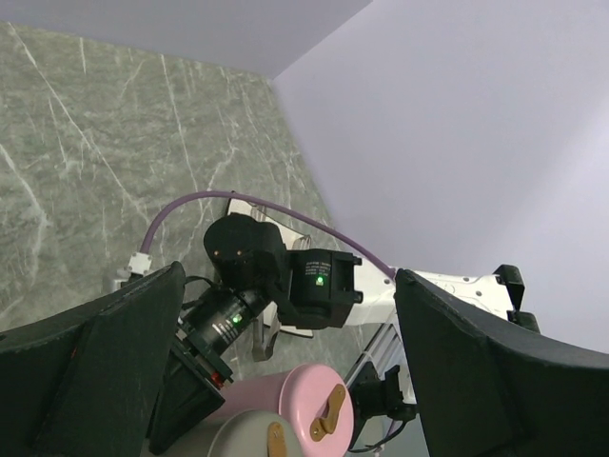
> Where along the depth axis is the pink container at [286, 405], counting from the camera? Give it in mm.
About 393mm.
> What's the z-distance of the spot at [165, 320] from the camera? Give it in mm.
About 130mm.
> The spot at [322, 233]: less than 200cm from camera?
Yes.
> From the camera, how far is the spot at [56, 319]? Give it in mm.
About 90mm.
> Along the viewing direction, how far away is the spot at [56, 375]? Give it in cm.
About 7.4cm.
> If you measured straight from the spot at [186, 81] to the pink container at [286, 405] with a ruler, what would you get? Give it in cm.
About 59.1cm.
